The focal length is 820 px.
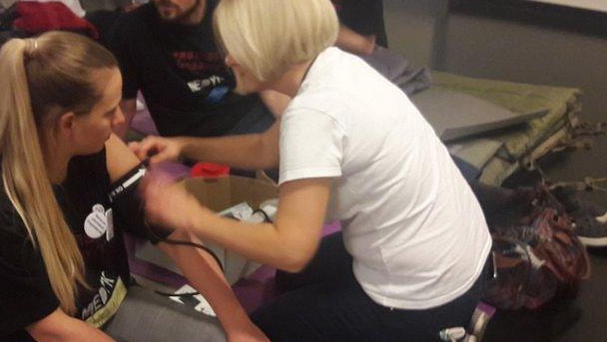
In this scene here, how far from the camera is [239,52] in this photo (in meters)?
1.20

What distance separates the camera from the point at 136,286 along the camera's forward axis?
4.97 ft

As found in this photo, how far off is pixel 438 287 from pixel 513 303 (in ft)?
2.00

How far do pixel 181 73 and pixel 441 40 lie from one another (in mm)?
1902

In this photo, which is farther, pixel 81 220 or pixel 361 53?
pixel 361 53

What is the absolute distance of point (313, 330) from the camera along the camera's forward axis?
4.81ft

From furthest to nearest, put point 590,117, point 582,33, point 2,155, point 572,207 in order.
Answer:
point 582,33 > point 590,117 > point 572,207 > point 2,155

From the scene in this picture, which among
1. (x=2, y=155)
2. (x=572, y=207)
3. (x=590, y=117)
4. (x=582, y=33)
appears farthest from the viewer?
(x=582, y=33)

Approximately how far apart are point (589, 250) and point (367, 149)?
117cm

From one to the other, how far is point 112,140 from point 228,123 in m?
0.71

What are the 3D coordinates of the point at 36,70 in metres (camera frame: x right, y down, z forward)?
(-0.37, -0.14, 1.12)

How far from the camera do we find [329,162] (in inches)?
46.1

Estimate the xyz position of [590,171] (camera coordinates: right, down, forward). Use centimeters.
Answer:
(86, 0, 256)

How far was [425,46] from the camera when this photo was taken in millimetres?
3571

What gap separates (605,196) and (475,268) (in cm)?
115

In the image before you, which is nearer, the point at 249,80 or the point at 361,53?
the point at 249,80

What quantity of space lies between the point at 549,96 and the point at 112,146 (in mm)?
1767

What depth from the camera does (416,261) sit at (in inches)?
52.8

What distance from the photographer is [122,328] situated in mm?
1422

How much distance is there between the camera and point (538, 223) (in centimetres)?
197

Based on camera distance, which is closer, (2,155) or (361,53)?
(2,155)

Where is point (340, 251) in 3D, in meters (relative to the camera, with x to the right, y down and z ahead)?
(0.07, 0.15, 1.59)

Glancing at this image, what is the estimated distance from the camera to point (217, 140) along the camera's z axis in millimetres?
1680
